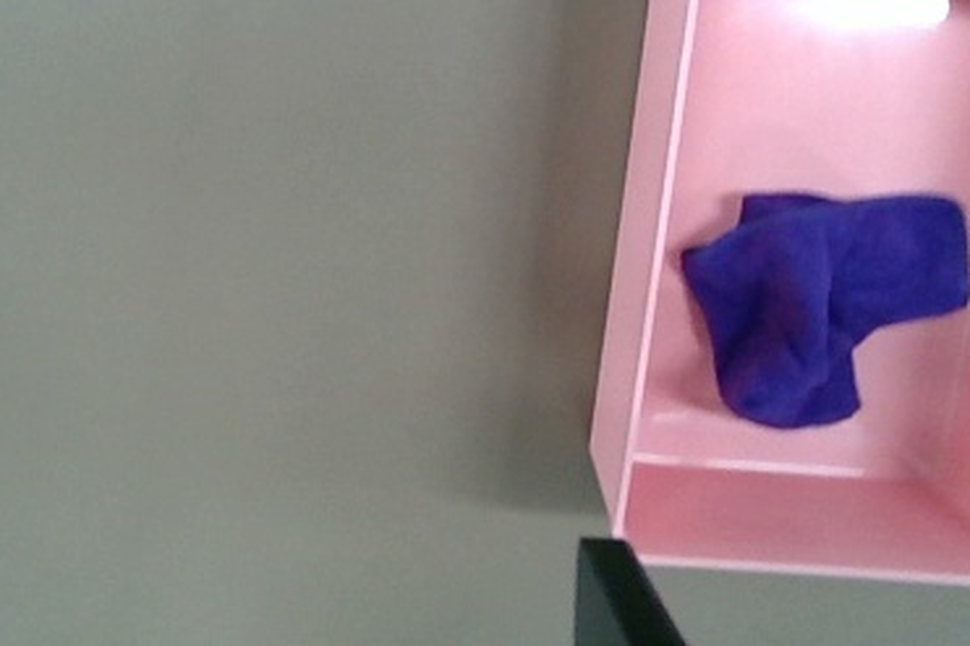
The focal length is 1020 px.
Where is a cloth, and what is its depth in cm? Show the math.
Location: (822, 304)
Edge pixels: (699, 312), (953, 312)
Apparent size = 953 - 699 = 254 px
Physical size: about 14.5 cm
Depth = focal length * physical size / apparent size = 1020 * 14.5 / 254 = 58.2 cm
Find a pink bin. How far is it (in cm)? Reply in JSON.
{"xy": [639, 346], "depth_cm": 52.3}
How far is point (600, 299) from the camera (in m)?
0.60
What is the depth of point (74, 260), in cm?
59.9
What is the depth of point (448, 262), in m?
0.60
